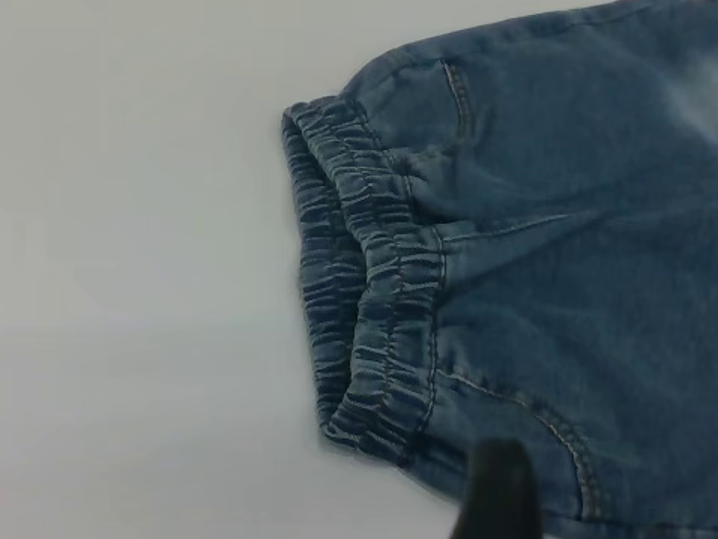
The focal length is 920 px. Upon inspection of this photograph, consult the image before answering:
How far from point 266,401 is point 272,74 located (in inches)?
8.96

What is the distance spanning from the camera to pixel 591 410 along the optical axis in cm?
45.9

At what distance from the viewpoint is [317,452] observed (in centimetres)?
44.6

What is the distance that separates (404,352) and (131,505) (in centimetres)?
14.8

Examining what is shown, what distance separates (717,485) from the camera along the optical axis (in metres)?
0.441

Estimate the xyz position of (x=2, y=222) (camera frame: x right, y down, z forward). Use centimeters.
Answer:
(-19.2, -2.5, 51.2)

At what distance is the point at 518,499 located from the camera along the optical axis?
0.106m

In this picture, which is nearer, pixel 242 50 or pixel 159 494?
pixel 159 494

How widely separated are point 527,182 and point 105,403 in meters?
0.261

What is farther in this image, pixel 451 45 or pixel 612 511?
pixel 451 45

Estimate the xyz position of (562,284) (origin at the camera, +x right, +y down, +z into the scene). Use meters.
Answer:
(0.111, 0.008, 0.496)

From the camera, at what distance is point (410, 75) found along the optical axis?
1.892ft

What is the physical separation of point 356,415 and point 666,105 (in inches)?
11.32

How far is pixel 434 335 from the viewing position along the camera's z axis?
47.1 cm

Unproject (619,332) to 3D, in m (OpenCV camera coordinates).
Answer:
(0.139, 0.034, 0.483)

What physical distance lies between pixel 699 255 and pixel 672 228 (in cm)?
2.1

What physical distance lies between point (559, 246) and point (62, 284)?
267 mm

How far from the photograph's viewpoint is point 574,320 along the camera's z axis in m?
0.485

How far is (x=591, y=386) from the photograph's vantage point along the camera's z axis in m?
0.466

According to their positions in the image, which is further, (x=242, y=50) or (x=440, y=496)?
(x=242, y=50)

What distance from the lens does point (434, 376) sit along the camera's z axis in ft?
1.506
